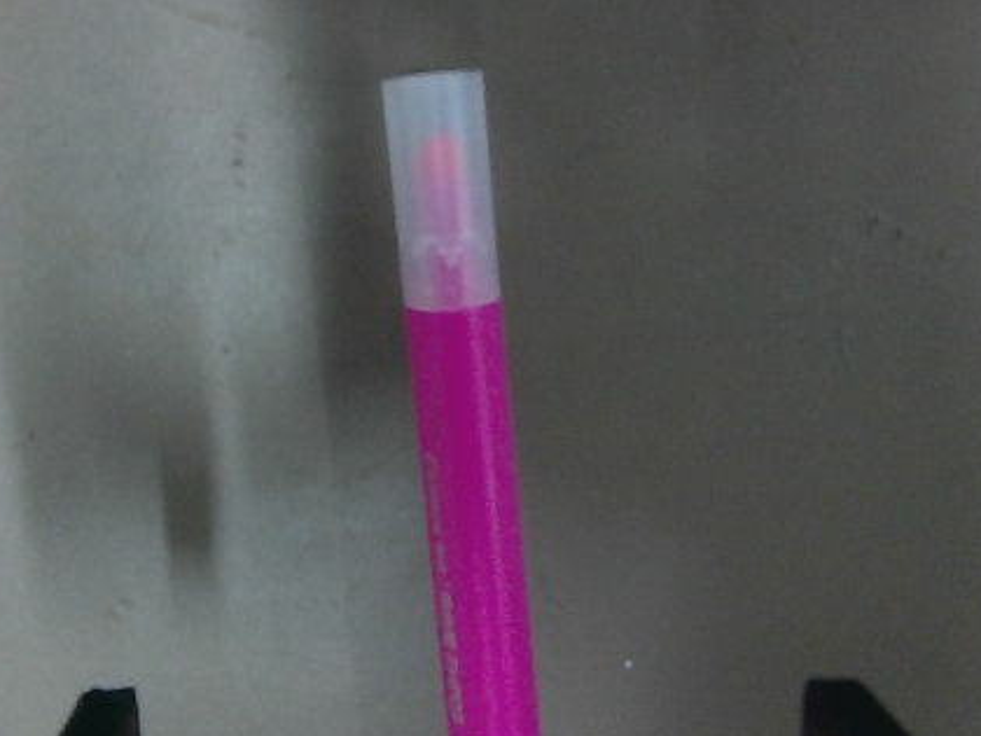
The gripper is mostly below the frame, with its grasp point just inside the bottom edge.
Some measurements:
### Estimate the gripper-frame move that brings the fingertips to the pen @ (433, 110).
left: 0.4 cm, up: 8.8 cm, forward: 1.3 cm

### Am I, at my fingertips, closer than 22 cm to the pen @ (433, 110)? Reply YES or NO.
YES

